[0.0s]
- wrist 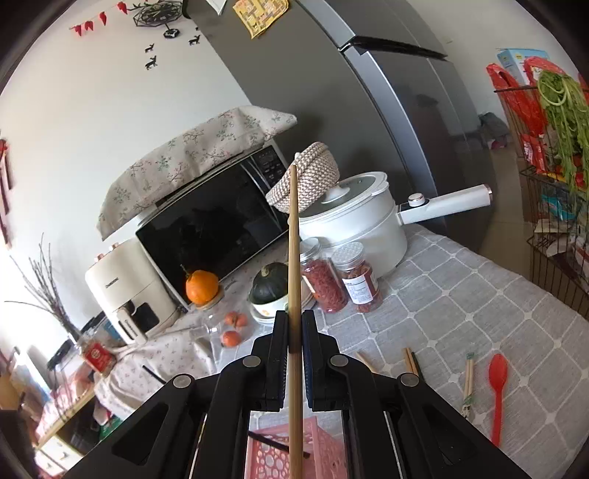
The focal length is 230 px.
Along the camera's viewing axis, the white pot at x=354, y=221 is 379mm out.
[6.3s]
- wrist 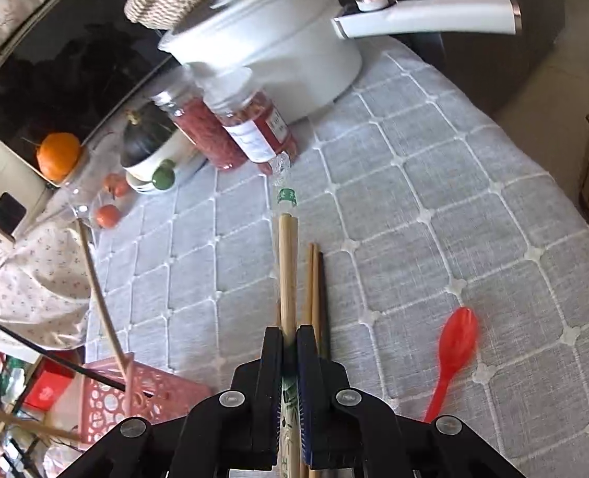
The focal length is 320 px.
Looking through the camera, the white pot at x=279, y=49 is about 298mm away.
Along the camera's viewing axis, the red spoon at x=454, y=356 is 188mm out.
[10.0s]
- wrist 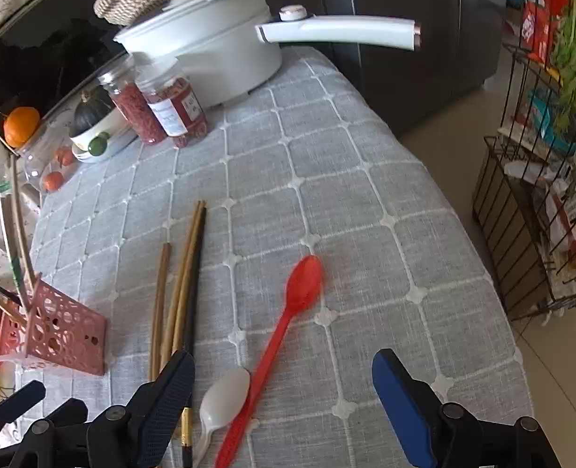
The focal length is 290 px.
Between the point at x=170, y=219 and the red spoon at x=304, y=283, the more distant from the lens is the point at x=170, y=219.
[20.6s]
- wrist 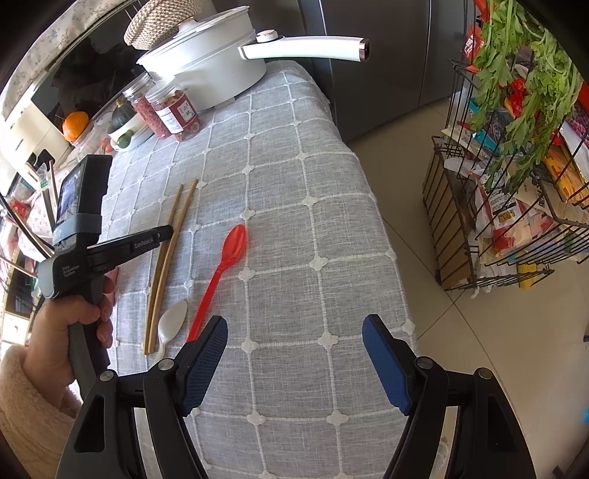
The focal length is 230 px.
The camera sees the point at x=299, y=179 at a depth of 245mm.
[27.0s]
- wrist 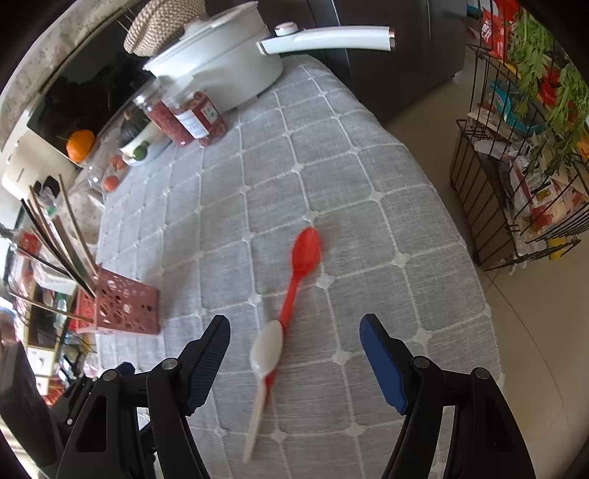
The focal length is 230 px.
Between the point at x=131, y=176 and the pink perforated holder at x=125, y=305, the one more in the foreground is the pink perforated holder at x=125, y=305.
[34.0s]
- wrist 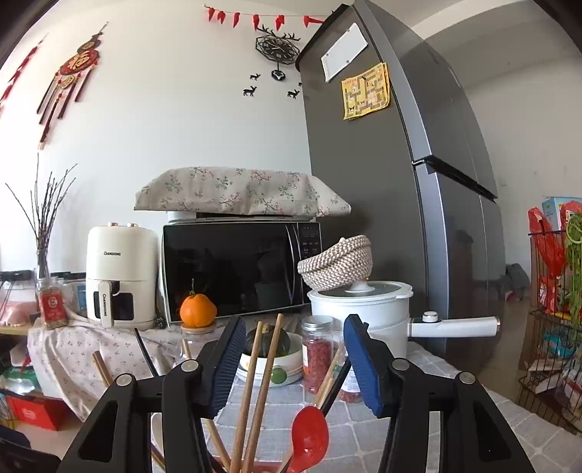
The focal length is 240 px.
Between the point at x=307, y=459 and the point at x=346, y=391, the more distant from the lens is the point at x=346, y=391.
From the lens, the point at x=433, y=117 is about 581mm away.
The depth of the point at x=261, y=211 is 614mm.
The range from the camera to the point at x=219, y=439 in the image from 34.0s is 124mm.
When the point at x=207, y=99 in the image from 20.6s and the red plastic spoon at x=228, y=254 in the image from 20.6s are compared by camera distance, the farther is the point at x=207, y=99 in the image from 20.6s.
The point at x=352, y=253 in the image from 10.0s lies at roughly 230mm from the camera.
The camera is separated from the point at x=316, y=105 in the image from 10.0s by 348mm.
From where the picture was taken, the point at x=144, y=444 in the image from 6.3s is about 51mm away.
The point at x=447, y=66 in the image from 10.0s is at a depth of 601mm.
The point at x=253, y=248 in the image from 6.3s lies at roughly 327mm from the camera.
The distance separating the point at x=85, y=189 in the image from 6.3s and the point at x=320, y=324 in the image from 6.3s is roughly 446mm.
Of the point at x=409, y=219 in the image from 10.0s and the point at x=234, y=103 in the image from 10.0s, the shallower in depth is the point at x=409, y=219 in the image from 10.0s.
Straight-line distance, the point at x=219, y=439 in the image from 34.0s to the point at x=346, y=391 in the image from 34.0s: 274mm.
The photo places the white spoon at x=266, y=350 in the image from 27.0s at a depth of 196mm.
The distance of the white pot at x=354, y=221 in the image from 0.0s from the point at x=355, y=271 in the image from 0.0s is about 87mm.
